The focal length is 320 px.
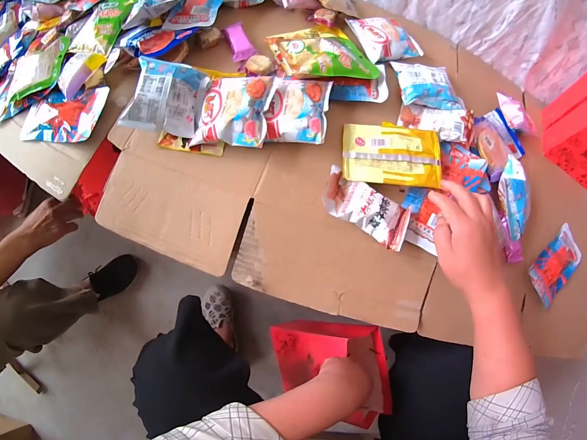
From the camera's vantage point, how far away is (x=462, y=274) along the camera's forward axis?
1.078ft

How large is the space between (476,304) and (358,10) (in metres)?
0.601

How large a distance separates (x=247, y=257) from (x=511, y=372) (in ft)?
1.236

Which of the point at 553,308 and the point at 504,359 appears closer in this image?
the point at 504,359

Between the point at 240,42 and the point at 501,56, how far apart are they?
0.594 m

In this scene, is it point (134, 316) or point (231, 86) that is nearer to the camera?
point (231, 86)

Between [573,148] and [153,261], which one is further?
[153,261]

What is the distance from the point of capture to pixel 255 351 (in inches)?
33.13

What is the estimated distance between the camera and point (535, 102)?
61.3cm

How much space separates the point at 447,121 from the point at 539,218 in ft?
0.955

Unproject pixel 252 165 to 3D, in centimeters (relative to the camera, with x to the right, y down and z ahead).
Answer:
(-5.8, -7.5, 44.0)

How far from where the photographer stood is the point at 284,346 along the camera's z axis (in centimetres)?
63.3

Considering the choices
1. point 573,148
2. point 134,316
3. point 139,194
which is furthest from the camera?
point 134,316

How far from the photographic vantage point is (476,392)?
322 millimetres

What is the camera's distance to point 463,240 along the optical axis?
13.04 inches

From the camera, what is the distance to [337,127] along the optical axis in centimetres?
47.6

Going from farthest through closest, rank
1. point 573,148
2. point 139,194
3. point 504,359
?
point 573,148 → point 139,194 → point 504,359

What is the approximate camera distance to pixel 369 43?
0.507 metres

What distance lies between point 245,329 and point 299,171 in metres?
0.555

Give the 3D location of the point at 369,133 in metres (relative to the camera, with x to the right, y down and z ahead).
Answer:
(0.116, -0.133, 0.464)

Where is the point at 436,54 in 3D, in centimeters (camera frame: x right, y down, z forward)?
(29.6, -35.3, 55.8)

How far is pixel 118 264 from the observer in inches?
32.54

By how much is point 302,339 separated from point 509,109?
62.8 centimetres
